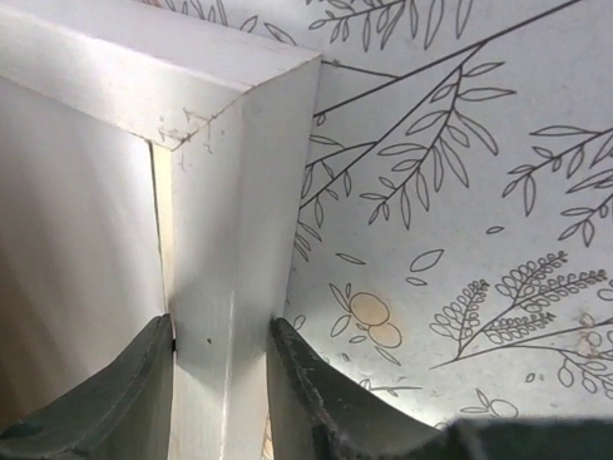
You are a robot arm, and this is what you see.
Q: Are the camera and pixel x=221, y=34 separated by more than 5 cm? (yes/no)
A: Yes.
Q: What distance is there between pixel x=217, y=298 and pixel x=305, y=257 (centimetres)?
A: Approximately 2.6 cm.
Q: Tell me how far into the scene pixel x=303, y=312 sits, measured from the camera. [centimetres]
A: Approximately 14.6 cm.
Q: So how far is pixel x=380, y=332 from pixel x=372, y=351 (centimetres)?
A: Approximately 0.7 cm.
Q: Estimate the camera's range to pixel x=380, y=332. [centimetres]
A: Approximately 13.5 cm.
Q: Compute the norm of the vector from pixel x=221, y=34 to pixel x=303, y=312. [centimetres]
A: Approximately 7.3 cm.
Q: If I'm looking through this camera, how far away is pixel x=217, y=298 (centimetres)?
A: Approximately 12.2 cm.
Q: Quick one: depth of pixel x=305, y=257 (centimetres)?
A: Approximately 13.7 cm.
